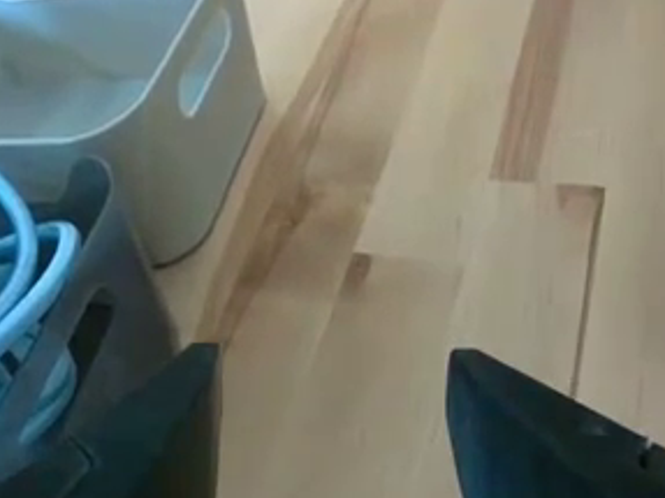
Which of the spot at pixel (515, 107) or the white bin located at (40, 79) is the shorter distance from the camera?
the spot at pixel (515, 107)
What's the 3D distance the spot at pixel (267, 455) to the white bin located at (40, 79)?
28.3 centimeters
Report the point-to-point distance between the spot at pixel (515, 107) and the spot at pixel (480, 445).
25.6 centimeters
Report the depth value at the spot at pixel (494, 225).
29.1 centimeters
